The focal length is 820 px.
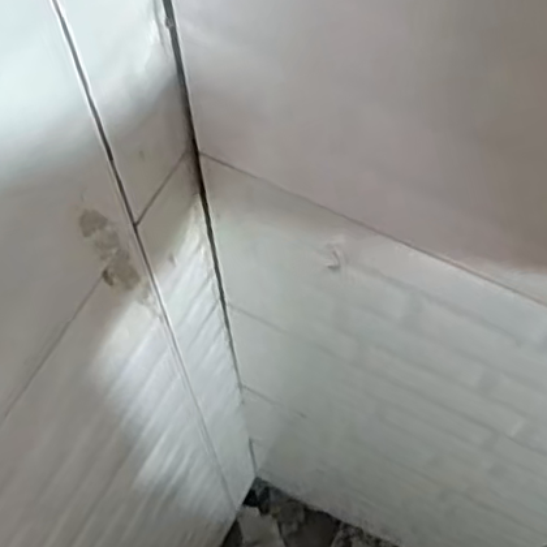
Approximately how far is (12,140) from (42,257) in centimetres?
8.3

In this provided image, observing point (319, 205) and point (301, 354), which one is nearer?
point (319, 205)

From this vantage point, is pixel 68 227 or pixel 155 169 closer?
pixel 68 227

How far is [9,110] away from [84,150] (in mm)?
75

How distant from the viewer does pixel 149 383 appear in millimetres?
688

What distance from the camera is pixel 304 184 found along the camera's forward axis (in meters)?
0.523

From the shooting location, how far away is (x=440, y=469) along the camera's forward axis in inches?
35.84

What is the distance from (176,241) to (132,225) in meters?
0.094

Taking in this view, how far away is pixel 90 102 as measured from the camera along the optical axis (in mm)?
409

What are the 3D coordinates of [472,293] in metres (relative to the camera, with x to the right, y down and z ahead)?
(0.130, 0.013, 0.531)

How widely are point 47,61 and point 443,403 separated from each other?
0.484m

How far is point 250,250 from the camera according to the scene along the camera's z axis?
65.0cm

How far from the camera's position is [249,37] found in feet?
1.364

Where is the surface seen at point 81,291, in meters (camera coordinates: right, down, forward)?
(-0.112, 0.010, 0.487)

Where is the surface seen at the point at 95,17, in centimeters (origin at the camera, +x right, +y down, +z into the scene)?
(-8.1, -11.8, 37.9)

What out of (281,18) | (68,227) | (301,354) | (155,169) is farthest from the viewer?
(301,354)

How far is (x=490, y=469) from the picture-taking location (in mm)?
815

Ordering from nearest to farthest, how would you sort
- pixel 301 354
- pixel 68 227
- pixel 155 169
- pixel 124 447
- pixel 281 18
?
pixel 281 18 < pixel 68 227 < pixel 155 169 < pixel 124 447 < pixel 301 354

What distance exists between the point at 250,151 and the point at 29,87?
18.6 cm

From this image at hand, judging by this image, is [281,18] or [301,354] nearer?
[281,18]

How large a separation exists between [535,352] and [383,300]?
4.49 inches

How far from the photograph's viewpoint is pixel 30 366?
1.527 feet

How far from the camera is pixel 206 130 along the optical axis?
0.519 m
